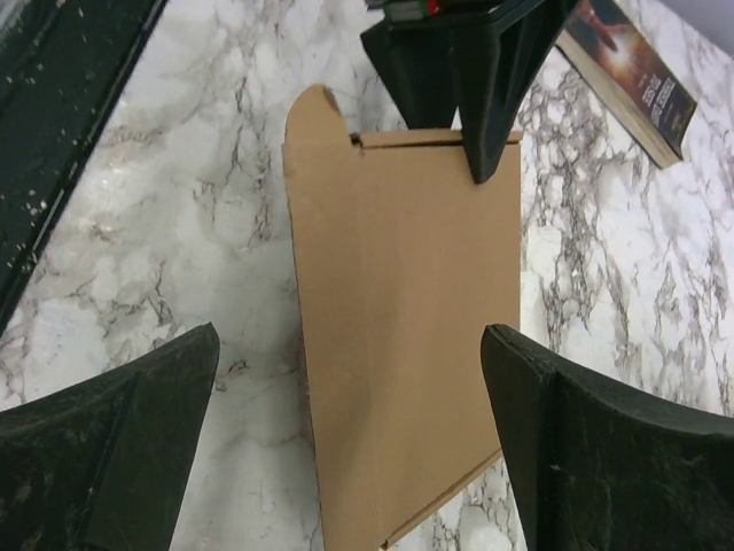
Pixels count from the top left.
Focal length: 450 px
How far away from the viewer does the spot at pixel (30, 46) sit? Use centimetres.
27.4
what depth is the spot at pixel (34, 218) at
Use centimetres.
25.5
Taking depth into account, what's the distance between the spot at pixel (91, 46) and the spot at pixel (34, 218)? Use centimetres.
12.2
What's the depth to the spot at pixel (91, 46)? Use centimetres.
29.0
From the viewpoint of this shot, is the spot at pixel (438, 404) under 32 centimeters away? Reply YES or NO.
YES
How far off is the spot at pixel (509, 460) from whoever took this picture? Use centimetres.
12.3
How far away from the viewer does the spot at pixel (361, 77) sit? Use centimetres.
37.5
